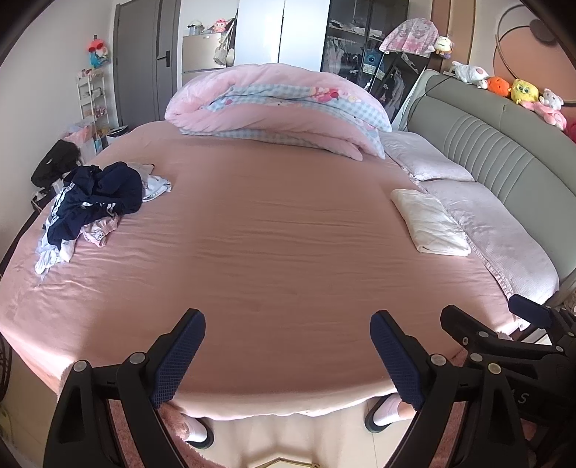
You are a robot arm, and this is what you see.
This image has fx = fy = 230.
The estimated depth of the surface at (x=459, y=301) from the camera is 398 millimeters.
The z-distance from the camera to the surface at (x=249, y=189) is 623 millimeters.
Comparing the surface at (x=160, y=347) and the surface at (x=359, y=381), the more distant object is the surface at (x=359, y=381).
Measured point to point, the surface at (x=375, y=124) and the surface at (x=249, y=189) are 650 millimeters apart.
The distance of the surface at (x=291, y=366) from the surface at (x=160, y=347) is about 265 millimeters.
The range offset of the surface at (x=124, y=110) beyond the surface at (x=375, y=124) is 1154 millimeters.
